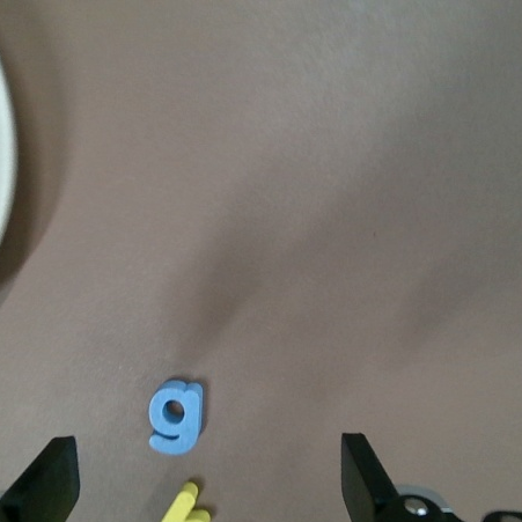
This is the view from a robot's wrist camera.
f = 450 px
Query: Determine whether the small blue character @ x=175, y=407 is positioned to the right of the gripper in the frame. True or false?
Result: False.
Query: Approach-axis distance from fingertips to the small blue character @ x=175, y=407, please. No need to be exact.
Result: The small blue character @ x=175, y=407: 0.04 metres.
